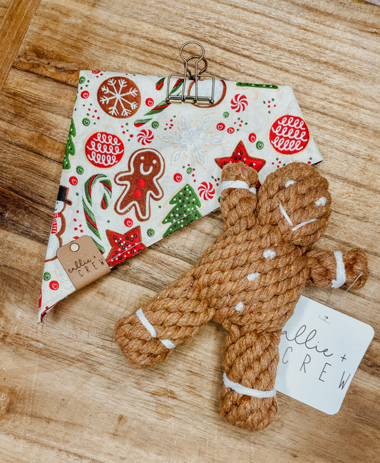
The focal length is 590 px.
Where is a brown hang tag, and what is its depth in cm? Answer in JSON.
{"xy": [83, 261], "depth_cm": 43.2}
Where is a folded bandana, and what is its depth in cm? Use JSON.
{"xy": [158, 160], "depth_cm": 44.3}
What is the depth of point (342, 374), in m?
0.425
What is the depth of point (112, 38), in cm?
47.6
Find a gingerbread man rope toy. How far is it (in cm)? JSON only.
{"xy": [248, 284], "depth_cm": 38.9}
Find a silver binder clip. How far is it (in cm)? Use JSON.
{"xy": [192, 78], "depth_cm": 45.7}
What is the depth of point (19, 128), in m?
0.465
